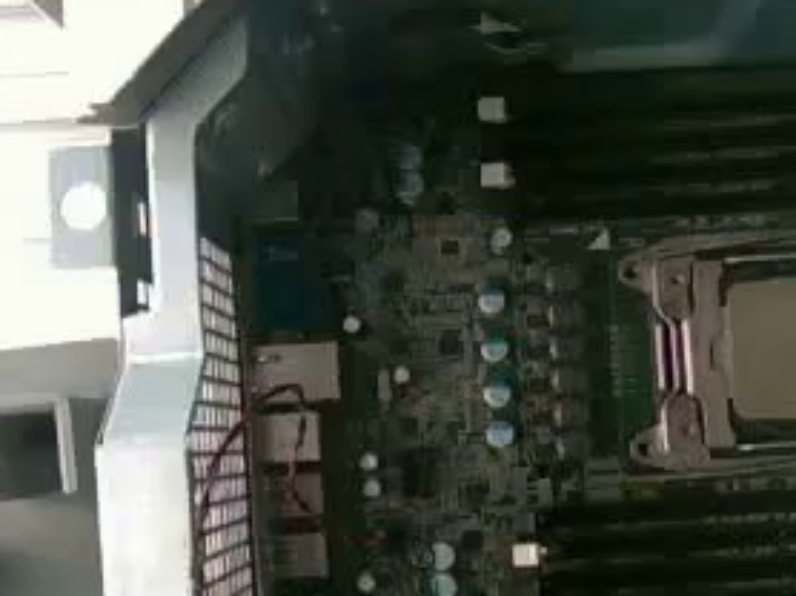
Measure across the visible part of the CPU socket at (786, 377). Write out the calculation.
True size ≈ 7.1 cm
Edge pixels: (778, 235), (792, 461)
Size in pixels = sqrt((792 - 778)^2 + (461 - 235)^2) = 226 px
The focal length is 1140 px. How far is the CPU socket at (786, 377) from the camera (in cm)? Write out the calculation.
Depth = focal length * true size / size in pixels = 1140 * 7.1 / 226 = 35.8 cm
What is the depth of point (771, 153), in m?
0.360
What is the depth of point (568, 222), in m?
0.359
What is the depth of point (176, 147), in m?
0.222
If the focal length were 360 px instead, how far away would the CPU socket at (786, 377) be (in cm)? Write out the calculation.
Depth = focal length * true size / size in pixels = 360 * 7.1 / 226 = 11.3 cm
